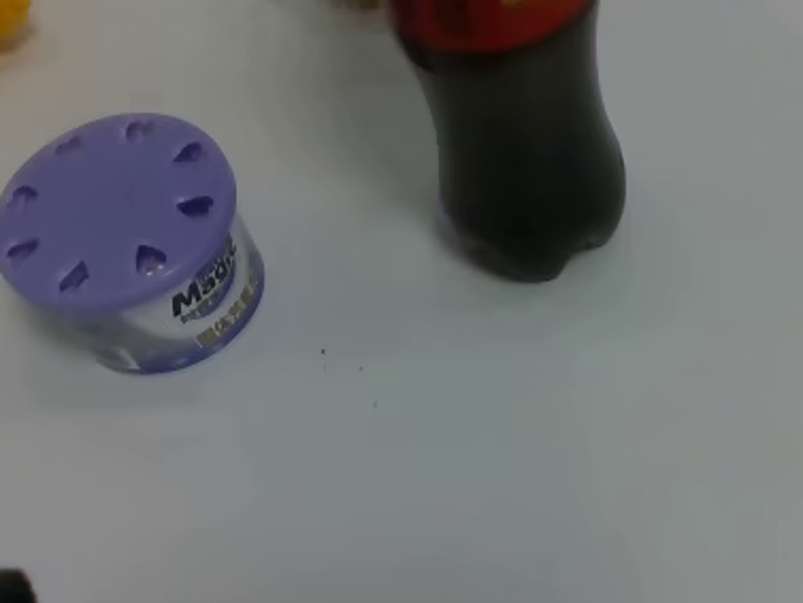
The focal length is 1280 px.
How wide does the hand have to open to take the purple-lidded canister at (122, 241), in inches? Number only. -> 2.8
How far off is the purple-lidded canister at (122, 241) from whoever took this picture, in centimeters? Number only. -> 41.4
